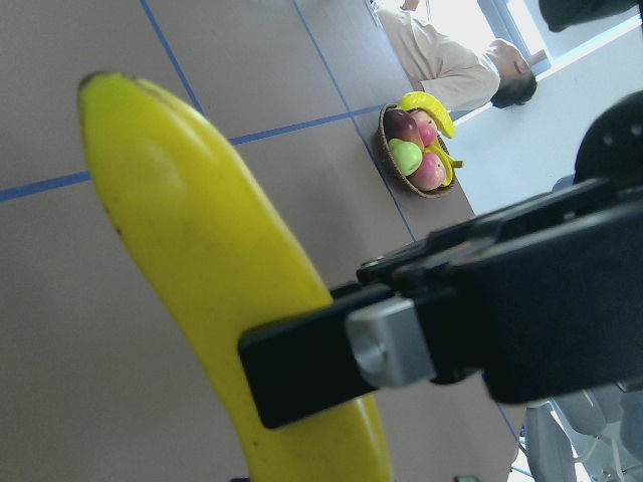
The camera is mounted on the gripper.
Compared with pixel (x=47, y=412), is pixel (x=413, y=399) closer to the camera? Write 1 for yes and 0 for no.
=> 0
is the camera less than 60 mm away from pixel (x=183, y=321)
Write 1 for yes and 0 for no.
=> 0
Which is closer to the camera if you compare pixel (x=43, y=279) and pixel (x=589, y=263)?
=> pixel (x=589, y=263)
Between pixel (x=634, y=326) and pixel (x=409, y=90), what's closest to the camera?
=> pixel (x=634, y=326)
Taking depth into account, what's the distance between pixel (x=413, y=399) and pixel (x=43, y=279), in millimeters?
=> 597 mm
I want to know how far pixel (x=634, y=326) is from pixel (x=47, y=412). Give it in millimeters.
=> 445 mm
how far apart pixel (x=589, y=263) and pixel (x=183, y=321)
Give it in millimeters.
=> 84 mm
